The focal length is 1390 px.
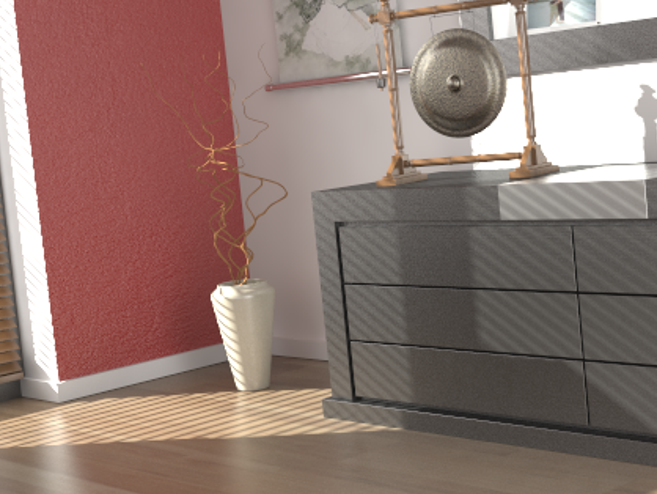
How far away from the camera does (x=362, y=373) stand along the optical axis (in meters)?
3.64

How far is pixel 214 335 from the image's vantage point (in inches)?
187

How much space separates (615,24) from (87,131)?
1722mm

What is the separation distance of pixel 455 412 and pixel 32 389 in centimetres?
160

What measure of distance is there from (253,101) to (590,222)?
1.88 metres

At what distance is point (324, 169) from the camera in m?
4.47

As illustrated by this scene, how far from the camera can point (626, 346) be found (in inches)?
118

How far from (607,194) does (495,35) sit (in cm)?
103

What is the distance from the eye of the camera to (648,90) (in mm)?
3536

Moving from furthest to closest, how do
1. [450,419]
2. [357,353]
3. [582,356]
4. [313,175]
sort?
1. [313,175]
2. [357,353]
3. [450,419]
4. [582,356]

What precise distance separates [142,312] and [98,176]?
0.47 metres

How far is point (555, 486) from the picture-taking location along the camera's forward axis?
290cm

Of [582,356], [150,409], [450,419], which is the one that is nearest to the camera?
[582,356]

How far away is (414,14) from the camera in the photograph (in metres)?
3.59

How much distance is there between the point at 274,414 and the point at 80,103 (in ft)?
4.04

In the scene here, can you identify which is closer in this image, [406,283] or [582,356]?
[582,356]

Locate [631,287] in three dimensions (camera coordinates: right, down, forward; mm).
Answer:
(641, 85, 2976)

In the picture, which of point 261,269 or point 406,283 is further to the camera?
point 261,269

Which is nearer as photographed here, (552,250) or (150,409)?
(552,250)

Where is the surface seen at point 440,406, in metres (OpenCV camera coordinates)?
(0.28, 0.39, 3.45)

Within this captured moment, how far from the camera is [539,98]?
12.4 feet

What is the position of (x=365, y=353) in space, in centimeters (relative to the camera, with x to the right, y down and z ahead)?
(10, 27, 362)

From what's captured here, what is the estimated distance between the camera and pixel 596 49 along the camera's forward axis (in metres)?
3.61
